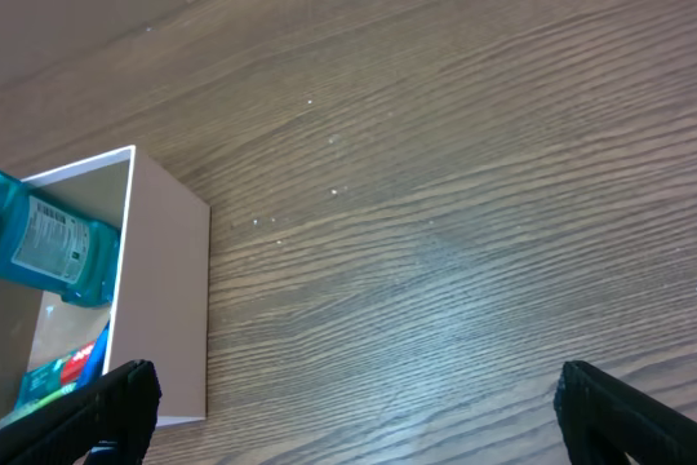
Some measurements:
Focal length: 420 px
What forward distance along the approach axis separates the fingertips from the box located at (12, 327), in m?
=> Around 0.226 meters to go.
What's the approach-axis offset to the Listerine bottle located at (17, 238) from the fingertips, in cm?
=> 19.8 centimeters or so.
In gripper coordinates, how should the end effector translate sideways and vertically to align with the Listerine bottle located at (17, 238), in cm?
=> Shift 24.3 centimeters left and 5.9 centimeters down.
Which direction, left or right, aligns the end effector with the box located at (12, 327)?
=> left
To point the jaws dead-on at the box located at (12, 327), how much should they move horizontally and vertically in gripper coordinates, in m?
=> Move the gripper 0.304 meters left and 0.160 meters down.
